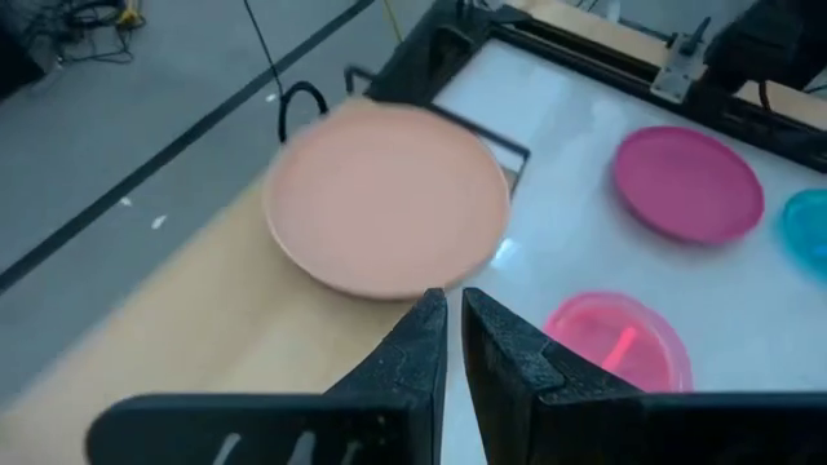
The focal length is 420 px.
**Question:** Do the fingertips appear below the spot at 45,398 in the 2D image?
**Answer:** No.

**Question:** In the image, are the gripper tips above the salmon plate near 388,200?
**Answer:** No.

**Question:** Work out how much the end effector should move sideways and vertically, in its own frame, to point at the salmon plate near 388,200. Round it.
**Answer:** It's 4 centimetres left and 4 centimetres down.

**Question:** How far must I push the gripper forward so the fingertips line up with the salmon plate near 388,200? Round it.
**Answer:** Around 27 centimetres forward.

